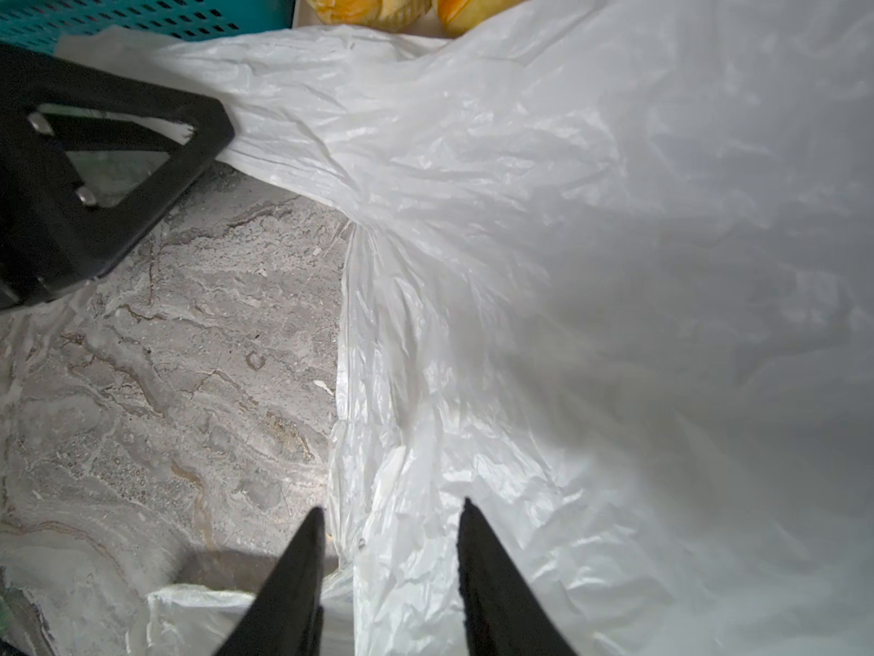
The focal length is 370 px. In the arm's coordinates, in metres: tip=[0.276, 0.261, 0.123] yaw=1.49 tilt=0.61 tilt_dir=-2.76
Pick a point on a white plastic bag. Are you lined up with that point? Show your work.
White plastic bag: at (654, 488)
Going straight down, the gripper lands at: (450, 430)
Offset right in the image ≈ 0.092 m
Offset up in the image ≈ -0.017 m
Image right, in the arm's axes = (cos(yaw), sin(yaw)) = (cos(1.49), sin(1.49)) = (0.081, 0.997)
Image up, in the arm's axes = (-sin(yaw), cos(yaw)) = (-0.997, 0.081)
Move = offset right × image right + offset up × image up = 0.092 × (0.081, 0.997) + (-0.017) × (-0.997, 0.081) = (0.024, 0.090) m
Target = tip + move = (0.276, 0.261) + (0.024, 0.090) = (0.300, 0.351) m
Length of the move = √(0.024² + 0.090²) = 0.093 m
Lined up (within 0.02 m)? 0.093 ≥ 0.02, so no
